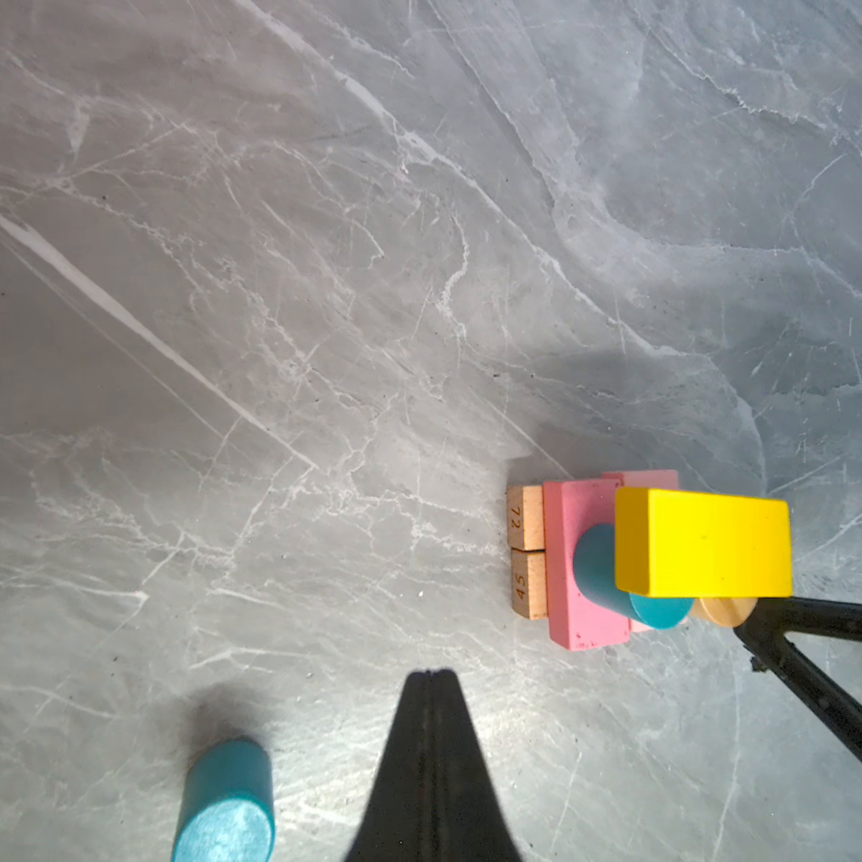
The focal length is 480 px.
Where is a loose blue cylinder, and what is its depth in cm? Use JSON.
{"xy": [225, 802], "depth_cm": 14.3}
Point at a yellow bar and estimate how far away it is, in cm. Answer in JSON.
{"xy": [700, 541], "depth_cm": 14.9}
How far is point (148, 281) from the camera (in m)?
0.173
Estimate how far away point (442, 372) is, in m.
0.207
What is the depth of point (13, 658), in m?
0.153
